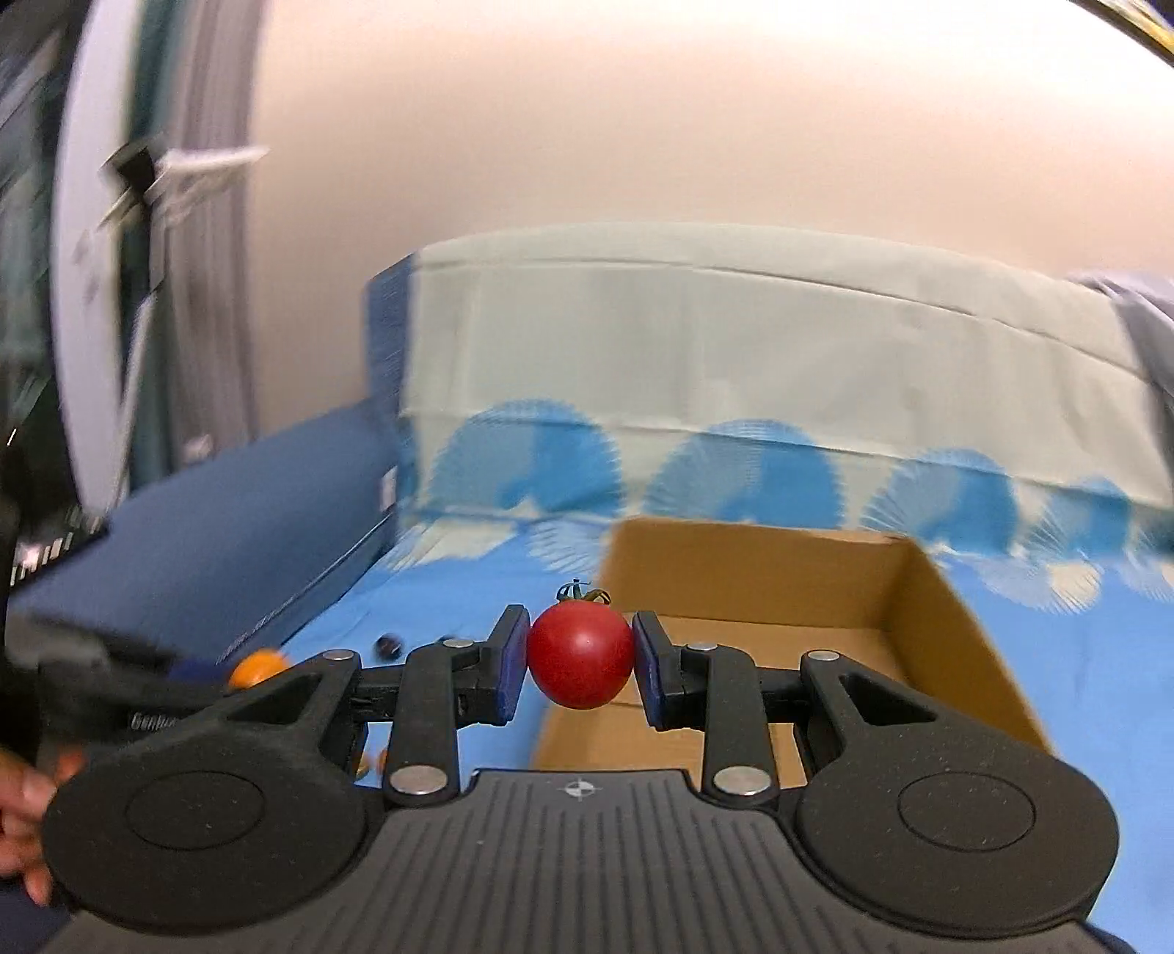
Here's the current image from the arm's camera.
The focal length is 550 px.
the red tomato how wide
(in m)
0.028 m
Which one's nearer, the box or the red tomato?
the red tomato
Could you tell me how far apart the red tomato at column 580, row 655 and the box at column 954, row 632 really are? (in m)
0.355 m
